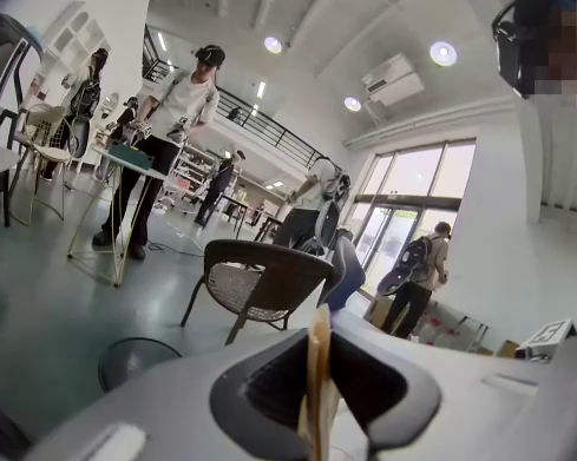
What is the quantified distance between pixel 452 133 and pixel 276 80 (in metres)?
5.045

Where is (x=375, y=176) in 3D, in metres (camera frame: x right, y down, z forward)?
(2.640, -1.723, 4.980)

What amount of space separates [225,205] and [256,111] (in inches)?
116.19

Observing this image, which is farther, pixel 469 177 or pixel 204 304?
pixel 469 177

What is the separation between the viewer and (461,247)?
1.958 metres

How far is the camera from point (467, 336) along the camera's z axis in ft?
3.918

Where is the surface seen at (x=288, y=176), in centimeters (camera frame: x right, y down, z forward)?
(-2.1, -175.0, 566.4)

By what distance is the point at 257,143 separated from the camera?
15.979ft

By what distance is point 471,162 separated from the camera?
236.5 cm

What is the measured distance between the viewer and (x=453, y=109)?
2.366m

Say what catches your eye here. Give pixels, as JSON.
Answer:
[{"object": "flat tan wooden toothbrush", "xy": [319, 393]}]

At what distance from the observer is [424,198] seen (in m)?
3.145

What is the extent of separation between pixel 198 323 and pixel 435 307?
2.678 meters

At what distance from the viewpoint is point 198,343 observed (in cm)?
76.6

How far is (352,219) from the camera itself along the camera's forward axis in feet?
16.956

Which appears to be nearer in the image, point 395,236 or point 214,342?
point 214,342

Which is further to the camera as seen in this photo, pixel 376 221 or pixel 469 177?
pixel 376 221

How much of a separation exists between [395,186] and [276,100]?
171.70 inches
